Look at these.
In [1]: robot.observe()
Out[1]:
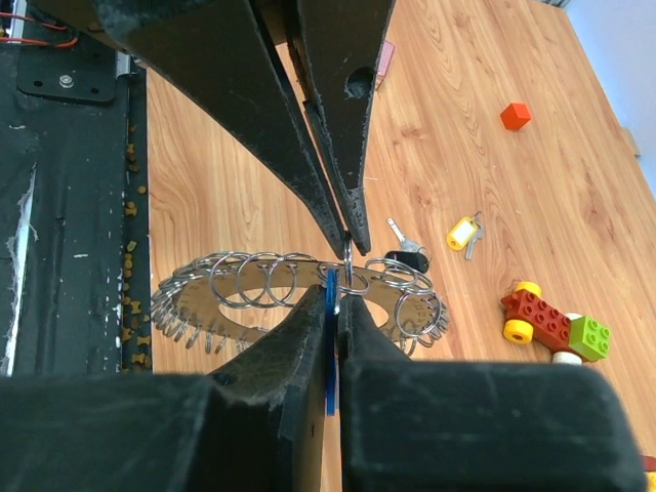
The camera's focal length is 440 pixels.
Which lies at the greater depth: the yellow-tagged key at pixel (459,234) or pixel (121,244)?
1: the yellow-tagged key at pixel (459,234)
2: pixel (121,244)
1: the yellow-tagged key at pixel (459,234)
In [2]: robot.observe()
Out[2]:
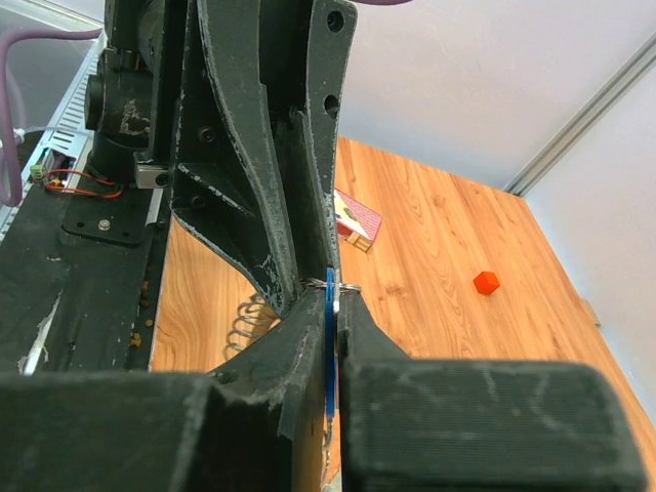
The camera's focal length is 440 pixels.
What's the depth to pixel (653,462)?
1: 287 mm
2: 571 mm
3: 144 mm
2: 571 mm
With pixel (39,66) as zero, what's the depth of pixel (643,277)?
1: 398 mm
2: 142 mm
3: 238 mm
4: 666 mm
2: 142 mm
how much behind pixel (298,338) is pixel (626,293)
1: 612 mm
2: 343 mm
1: 612 mm
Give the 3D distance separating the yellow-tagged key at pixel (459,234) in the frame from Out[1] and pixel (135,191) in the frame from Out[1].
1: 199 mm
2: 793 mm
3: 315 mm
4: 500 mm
3: 315 mm
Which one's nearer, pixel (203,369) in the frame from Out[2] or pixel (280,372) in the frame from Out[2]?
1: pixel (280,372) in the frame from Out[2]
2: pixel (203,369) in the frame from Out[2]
1: pixel (280,372) in the frame from Out[2]
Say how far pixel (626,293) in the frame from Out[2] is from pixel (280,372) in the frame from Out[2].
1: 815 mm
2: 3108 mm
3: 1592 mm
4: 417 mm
1: 815 mm
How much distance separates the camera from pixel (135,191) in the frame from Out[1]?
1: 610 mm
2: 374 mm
2: 374 mm
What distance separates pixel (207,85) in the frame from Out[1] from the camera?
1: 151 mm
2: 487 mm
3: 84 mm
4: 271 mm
3: 84 mm
